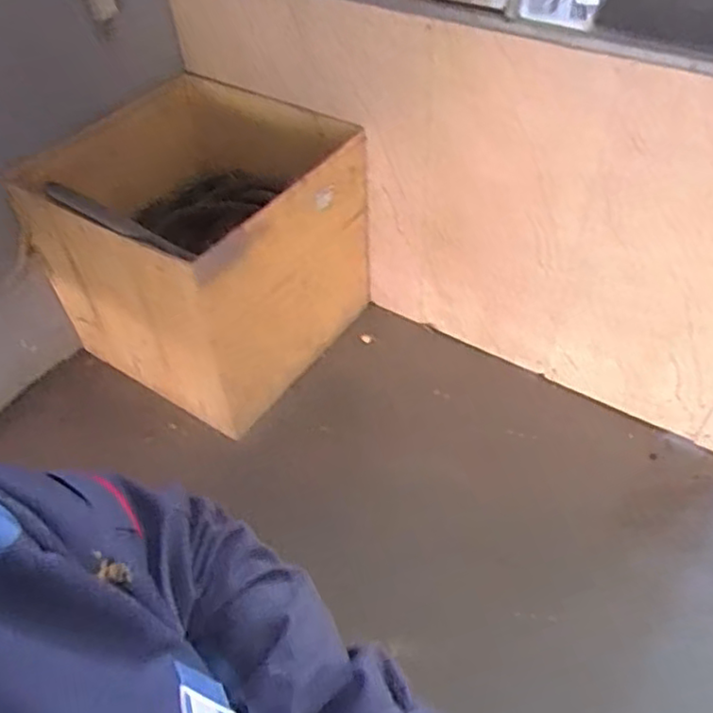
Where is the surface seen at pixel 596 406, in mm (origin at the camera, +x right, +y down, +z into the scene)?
(630, 131, 1739)

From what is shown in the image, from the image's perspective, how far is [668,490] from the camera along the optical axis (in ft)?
5.166

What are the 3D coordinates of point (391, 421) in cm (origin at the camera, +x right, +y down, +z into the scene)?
(9.8, 18.3, 186.0)

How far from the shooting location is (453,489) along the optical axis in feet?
5.747

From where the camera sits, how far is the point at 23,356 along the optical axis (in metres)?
1.886

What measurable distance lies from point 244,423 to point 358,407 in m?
0.336

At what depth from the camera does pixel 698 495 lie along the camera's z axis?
1.545 m

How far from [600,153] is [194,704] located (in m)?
1.321

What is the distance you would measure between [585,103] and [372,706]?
1.248 metres

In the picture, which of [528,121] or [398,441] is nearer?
[528,121]

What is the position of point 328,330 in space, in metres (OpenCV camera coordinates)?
(-0.078, -0.073, 1.835)

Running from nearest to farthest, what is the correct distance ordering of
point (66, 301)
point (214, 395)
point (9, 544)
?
point (9, 544) → point (214, 395) → point (66, 301)

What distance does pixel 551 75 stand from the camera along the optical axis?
130.4cm

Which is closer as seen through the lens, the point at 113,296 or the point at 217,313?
the point at 217,313

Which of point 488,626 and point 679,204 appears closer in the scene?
point 679,204

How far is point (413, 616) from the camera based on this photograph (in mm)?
1597

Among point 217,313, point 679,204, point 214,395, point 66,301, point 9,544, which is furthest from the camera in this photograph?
point 66,301

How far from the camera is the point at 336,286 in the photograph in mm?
1777

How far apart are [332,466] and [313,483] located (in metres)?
0.073

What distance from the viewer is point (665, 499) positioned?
156.5cm

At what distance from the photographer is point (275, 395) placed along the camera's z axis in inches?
69.61

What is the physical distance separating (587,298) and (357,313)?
0.649 meters

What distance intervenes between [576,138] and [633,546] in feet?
3.032
